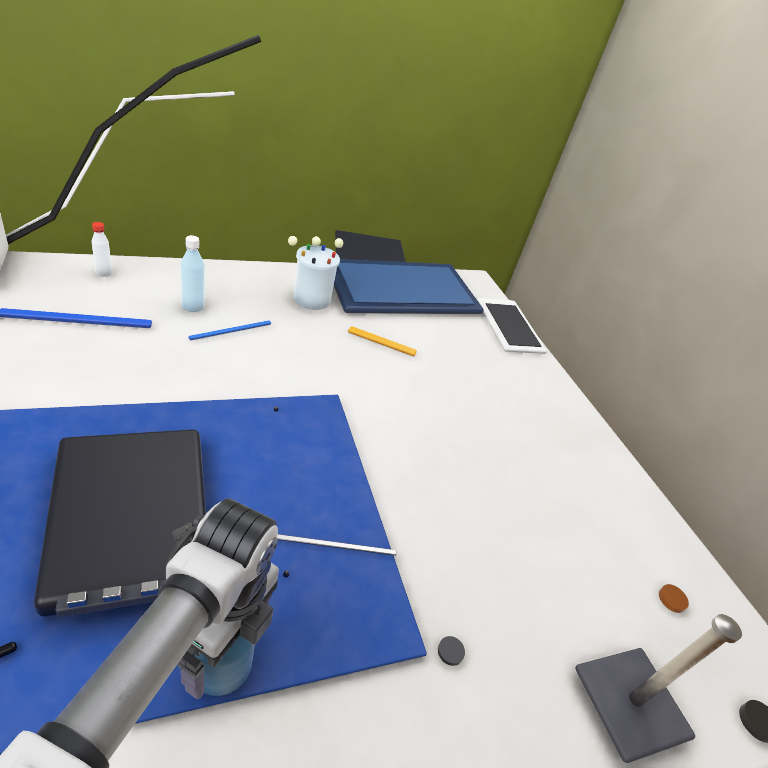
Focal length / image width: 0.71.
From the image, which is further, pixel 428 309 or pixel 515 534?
pixel 428 309

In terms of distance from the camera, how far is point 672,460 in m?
1.886

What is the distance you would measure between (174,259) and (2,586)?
0.943 m

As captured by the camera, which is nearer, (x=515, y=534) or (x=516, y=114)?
(x=515, y=534)

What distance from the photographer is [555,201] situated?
2403 mm

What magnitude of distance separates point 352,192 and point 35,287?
4.166 ft

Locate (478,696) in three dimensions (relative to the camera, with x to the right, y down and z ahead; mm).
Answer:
(134, 443, 782)

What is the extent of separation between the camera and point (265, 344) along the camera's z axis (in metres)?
1.279

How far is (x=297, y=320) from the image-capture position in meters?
1.378

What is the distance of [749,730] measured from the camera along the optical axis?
0.825 metres

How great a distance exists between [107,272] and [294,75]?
3.260 ft

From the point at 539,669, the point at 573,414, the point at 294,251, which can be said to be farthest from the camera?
the point at 294,251

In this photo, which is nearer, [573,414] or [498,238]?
[573,414]

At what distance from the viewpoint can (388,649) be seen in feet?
2.606

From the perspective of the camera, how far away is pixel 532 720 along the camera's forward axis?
77.3cm

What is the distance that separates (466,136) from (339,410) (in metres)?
1.513

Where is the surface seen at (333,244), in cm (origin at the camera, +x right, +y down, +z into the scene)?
(-21.2, -58.7, 232.3)

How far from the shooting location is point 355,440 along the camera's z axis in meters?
1.109

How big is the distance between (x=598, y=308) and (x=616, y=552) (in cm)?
136.9

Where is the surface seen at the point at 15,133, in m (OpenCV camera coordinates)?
(-1.158, -0.787, 1.735)

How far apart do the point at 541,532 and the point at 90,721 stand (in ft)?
2.703

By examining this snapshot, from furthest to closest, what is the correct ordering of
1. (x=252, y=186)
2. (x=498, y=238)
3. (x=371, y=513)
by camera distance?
1. (x=498, y=238)
2. (x=252, y=186)
3. (x=371, y=513)

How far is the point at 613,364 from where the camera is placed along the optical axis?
212.2 cm
